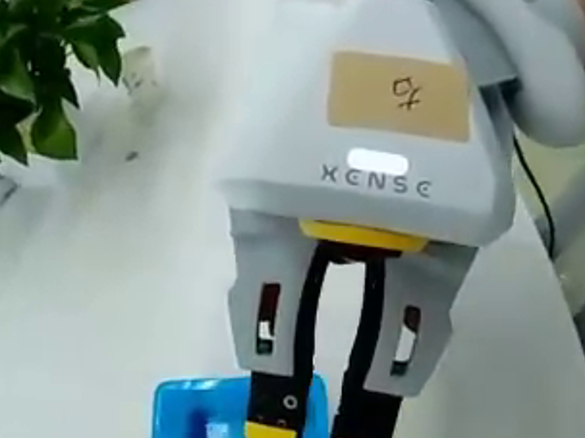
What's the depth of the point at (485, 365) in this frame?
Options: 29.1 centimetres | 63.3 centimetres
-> 29.1 centimetres
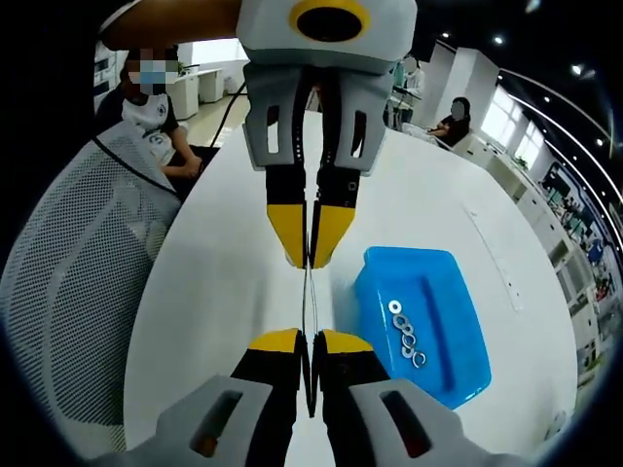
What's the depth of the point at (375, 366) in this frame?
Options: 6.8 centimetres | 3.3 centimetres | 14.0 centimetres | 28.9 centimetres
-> 6.8 centimetres
